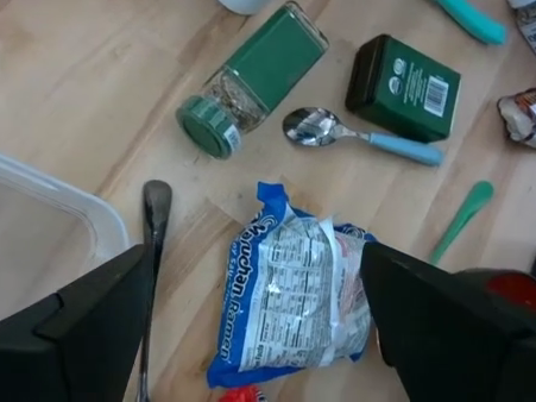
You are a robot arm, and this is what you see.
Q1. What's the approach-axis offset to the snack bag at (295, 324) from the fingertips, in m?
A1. The snack bag at (295, 324) is 0.095 m ahead.

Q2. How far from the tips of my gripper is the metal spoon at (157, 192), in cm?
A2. Roughly 15.3 cm.

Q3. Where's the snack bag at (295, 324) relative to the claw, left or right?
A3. From what I can see, right.

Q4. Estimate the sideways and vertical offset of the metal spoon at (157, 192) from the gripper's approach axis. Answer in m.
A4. It's 0.054 m left and 0.031 m down in the gripper's frame.

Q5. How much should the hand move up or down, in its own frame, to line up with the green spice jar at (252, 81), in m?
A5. The gripper should go 0.038 m up.

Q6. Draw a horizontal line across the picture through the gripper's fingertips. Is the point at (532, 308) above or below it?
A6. In the picture, the point at (532, 308) is below the gripper's fingertips.

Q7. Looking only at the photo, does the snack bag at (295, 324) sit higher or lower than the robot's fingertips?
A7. In the photo, the snack bag at (295, 324) appears lower than the robot's fingertips.

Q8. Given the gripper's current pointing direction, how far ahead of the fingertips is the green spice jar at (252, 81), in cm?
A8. Roughly 14.7 cm ahead of the tips.

